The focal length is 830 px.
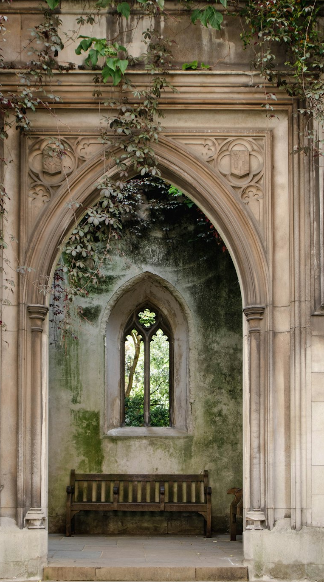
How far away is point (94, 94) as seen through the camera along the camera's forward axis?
7.48 meters

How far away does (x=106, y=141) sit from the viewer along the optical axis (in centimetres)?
755

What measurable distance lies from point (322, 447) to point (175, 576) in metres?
1.67

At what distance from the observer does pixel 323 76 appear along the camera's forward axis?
741 centimetres

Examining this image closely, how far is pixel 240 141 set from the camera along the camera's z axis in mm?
7649

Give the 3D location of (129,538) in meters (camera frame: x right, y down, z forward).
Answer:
(-0.38, 2.93, 9.94)

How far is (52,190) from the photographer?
7.56 metres

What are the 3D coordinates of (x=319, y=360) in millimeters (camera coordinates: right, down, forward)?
(1363, 604, 7269)

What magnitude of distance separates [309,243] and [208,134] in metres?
1.36

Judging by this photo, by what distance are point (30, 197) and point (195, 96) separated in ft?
5.77

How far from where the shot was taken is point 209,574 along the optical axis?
7174mm

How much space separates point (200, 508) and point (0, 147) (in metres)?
5.06

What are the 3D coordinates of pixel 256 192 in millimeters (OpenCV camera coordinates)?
(864, -904, 7603)

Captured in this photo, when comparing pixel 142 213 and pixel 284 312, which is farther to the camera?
pixel 142 213

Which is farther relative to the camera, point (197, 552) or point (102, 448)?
point (102, 448)

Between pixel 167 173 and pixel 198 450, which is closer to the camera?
pixel 167 173

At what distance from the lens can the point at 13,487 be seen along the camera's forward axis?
7185 mm

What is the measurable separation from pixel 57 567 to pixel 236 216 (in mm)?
3447

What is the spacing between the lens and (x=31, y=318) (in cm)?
736

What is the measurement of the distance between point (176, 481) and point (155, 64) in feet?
17.4

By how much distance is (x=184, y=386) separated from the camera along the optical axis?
11201 millimetres
